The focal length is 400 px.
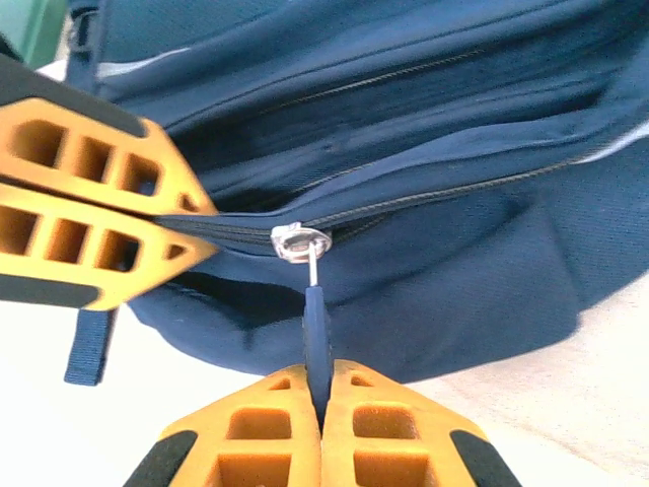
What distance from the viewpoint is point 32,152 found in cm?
8.6

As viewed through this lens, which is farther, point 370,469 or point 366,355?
point 366,355

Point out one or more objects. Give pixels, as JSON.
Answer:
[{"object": "silver slider", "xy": [300, 241]}]

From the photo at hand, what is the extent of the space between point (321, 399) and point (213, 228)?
5.0cm

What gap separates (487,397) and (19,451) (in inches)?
9.39

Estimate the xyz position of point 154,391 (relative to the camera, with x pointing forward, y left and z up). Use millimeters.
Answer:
(193, 84, -73)

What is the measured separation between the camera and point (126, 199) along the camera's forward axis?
0.09 meters

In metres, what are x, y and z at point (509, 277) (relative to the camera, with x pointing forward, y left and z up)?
(0.122, -0.057, -0.011)

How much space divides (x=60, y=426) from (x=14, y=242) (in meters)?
0.17

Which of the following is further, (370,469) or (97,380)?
(97,380)

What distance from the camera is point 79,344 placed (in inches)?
8.33

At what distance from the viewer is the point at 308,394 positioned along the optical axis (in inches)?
3.02

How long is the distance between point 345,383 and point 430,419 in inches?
0.79

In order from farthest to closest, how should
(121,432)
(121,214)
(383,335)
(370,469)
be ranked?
(121,432) → (383,335) → (121,214) → (370,469)

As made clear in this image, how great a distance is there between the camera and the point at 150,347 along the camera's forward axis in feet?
0.66

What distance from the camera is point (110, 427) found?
0.642 feet

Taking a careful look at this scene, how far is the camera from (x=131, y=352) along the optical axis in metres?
0.20

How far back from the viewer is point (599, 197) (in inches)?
4.72
